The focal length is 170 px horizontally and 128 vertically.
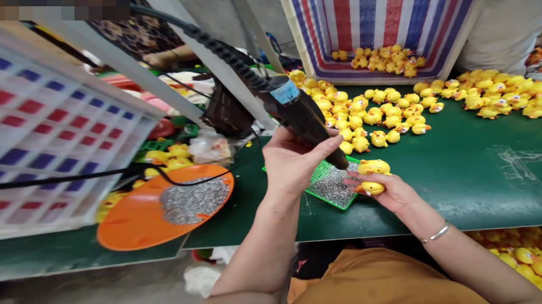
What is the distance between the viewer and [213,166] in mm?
573

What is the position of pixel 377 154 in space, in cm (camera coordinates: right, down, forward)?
(27.2, 0.9, 40.1)

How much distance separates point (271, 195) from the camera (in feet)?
0.724

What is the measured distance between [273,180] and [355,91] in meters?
0.741

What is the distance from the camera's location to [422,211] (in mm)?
184

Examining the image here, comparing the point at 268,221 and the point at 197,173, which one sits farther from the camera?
the point at 197,173

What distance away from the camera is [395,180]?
220 mm

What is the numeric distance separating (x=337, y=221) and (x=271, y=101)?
0.329 meters

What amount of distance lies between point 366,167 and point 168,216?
1.554 ft

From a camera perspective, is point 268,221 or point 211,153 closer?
point 268,221

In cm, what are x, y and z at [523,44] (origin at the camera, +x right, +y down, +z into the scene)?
(85.4, -54.9, 25.6)

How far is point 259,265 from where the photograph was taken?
0.252 meters

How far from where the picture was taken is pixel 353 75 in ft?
2.420

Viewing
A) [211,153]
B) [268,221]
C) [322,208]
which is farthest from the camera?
[211,153]

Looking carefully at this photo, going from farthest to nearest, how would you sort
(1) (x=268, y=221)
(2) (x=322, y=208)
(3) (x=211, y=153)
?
(3) (x=211, y=153)
(2) (x=322, y=208)
(1) (x=268, y=221)

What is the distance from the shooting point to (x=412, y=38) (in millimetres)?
655

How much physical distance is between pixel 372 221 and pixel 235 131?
0.481 m

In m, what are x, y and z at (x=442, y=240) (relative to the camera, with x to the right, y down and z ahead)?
(0.224, 0.175, 0.157)

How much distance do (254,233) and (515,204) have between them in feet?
1.673

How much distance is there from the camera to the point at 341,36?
33.54 inches

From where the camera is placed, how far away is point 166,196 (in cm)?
57.5

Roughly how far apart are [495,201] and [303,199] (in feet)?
1.460
